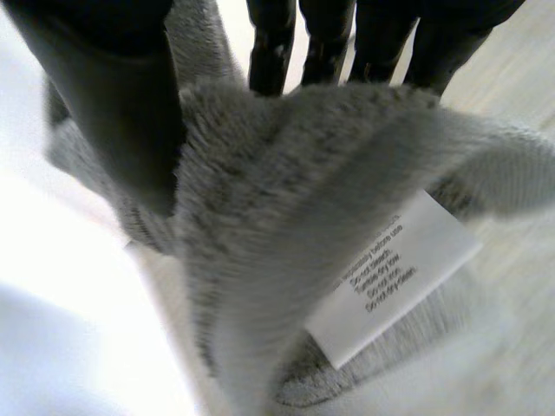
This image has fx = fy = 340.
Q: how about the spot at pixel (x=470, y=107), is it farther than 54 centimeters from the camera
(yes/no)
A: Yes.
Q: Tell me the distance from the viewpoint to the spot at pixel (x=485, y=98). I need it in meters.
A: It's 0.687 meters away.
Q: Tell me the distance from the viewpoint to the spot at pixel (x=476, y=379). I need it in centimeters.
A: About 46.6 centimeters.
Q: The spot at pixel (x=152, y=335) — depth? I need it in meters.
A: About 0.668 meters from the camera.
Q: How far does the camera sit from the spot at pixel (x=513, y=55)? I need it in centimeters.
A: Roughly 70.7 centimeters.
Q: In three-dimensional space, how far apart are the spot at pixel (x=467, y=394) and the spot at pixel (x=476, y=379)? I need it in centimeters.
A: 2.4 centimeters or so.
